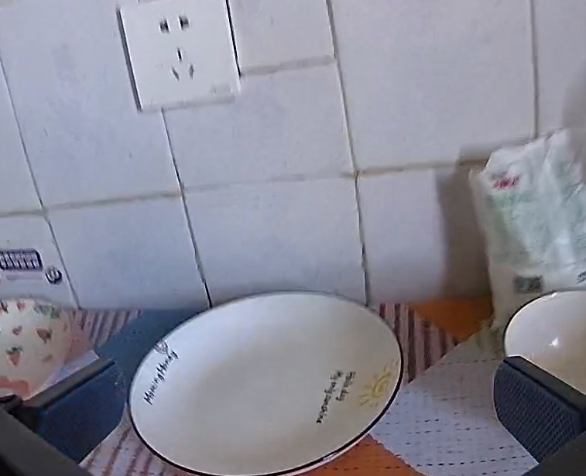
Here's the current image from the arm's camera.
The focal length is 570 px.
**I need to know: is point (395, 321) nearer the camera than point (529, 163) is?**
No

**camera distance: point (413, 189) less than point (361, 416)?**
No

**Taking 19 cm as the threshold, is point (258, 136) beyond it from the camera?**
Yes

